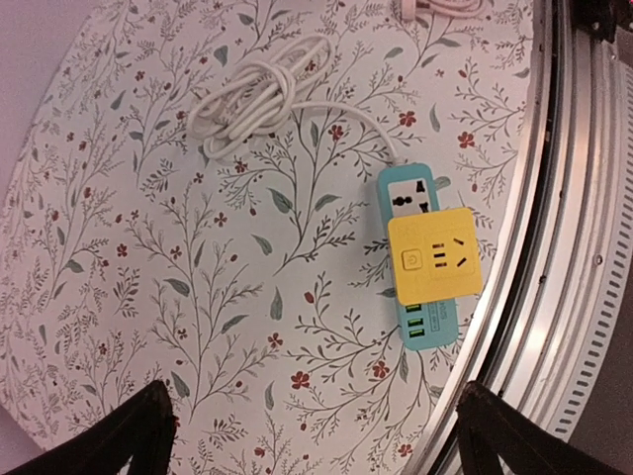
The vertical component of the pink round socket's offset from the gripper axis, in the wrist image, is 17.3 centimeters up.
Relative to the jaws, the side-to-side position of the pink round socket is 10.6 centimeters right.
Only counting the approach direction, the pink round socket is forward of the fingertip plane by 32.6 centimeters.
